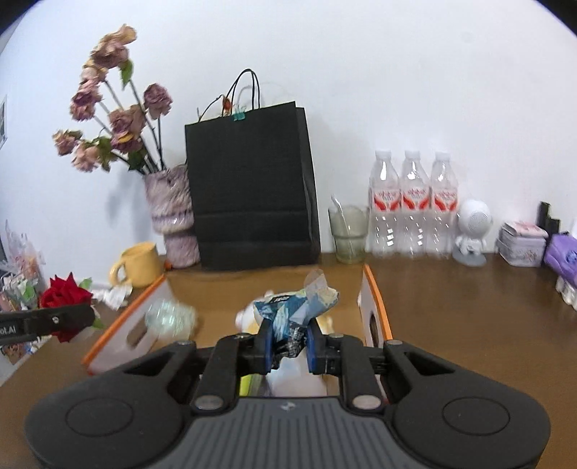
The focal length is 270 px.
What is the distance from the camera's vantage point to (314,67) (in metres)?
0.46

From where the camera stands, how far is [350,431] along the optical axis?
46mm

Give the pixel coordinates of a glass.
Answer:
[349,234]

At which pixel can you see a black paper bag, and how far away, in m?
(252, 187), 0.497 m

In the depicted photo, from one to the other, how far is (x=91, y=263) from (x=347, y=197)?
1044 millimetres

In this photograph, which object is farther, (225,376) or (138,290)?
(138,290)

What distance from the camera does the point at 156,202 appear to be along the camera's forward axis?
552 millimetres

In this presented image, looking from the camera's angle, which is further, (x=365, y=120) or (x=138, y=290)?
(x=138, y=290)

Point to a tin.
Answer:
(521, 243)

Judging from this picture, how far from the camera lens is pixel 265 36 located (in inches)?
17.50

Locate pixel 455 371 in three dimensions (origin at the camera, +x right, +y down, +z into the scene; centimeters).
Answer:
(4.9, 3.3, 6.4)

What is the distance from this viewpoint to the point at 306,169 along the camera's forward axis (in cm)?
48.3

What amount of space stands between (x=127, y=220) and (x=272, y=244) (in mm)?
566

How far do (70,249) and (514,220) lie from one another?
1.63m

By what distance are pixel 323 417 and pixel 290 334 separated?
2.63 inches

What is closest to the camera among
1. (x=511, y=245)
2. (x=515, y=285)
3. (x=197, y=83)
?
(x=515, y=285)

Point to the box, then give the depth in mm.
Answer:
(375, 299), 301 mm

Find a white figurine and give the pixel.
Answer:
(472, 231)

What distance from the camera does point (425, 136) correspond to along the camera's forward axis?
46.6 cm

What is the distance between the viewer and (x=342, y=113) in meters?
0.49

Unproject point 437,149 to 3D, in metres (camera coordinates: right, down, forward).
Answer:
(0.314, -0.234, 0.470)

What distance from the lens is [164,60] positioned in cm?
50.6

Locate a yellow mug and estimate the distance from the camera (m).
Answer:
[139, 265], 0.536 m
